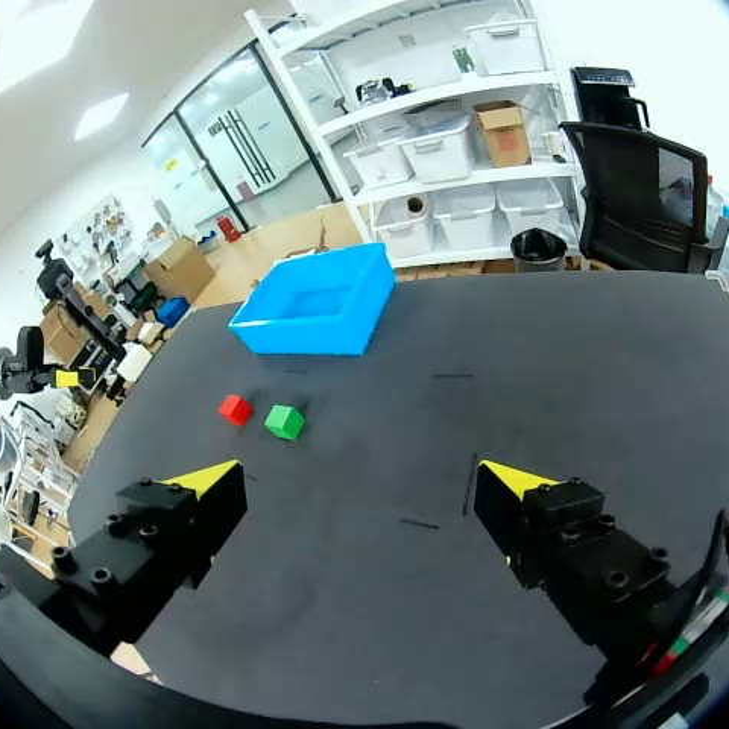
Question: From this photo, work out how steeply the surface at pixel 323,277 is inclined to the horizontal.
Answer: around 84°

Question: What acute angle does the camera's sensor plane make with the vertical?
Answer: around 42°

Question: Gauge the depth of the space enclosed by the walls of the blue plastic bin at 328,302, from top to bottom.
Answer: around 6.9 cm

